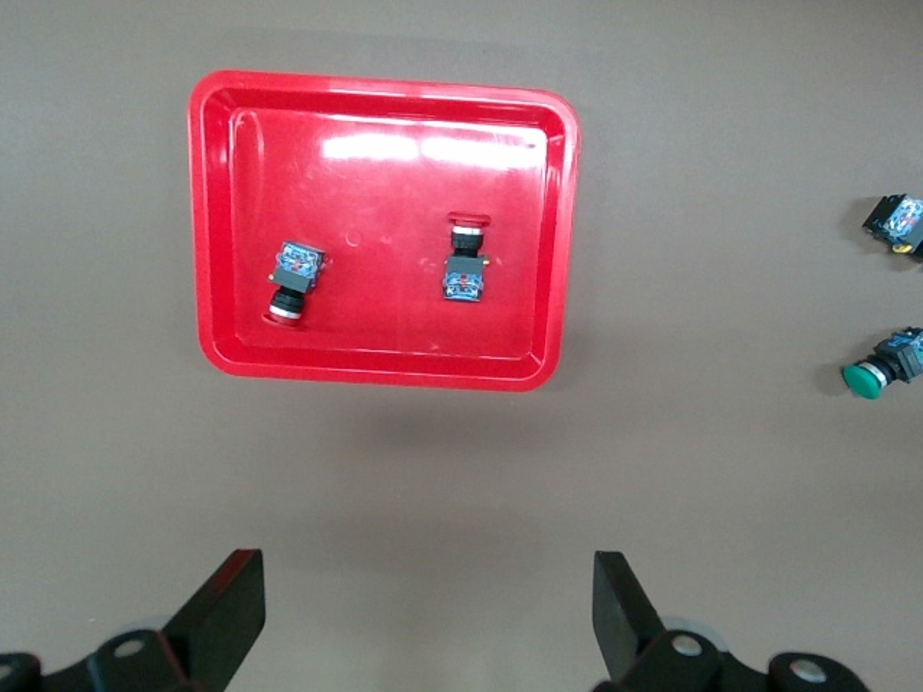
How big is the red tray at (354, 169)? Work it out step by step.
True size ≈ 33.0 cm
Edge pixels: (194, 221), (568, 242)
Size in pixels = sqrt((568 - 194)^2 + (242 - 221)^2) = 375 px
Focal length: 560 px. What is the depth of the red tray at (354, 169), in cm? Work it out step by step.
Depth = focal length * true size / size in pixels = 560 * 33.0 / 375 = 49.3 cm
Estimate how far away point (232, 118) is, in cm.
49.5
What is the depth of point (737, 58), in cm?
48.9
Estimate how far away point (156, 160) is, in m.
0.504
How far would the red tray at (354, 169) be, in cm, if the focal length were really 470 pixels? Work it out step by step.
Depth = focal length * true size / size in pixels = 470 * 33.0 / 375 = 41.4 cm
